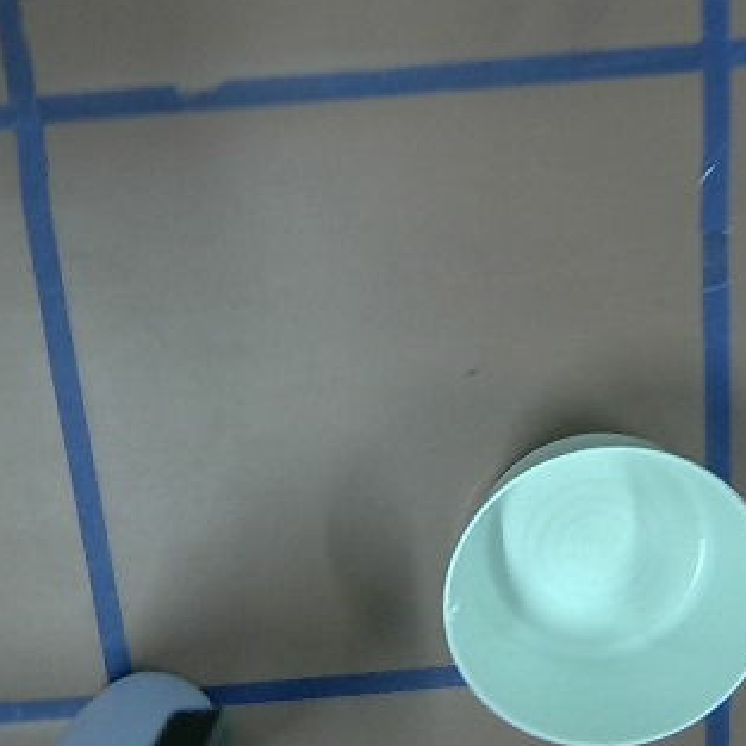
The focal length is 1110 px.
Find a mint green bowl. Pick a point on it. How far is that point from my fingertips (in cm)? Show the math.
Where the fingertips would meet: at (560, 728), depth ≈ 16.0 cm
Mint green bowl: at (608, 597), depth ≈ 44.4 cm
Ahead = object depth − fingertip depth = 44.4 − 16.0 = 28.4 cm
Right of the fingertips ≈ 4.0 cm
Down from the fingertips ≈ 5.0 cm
Total distance = √(ahead² + right² + down²) = √(28.4² + 4.0² + 5.0²) = 29.1 cm
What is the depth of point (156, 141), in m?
0.39
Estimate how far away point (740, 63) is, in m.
0.39
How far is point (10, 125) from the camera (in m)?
0.39
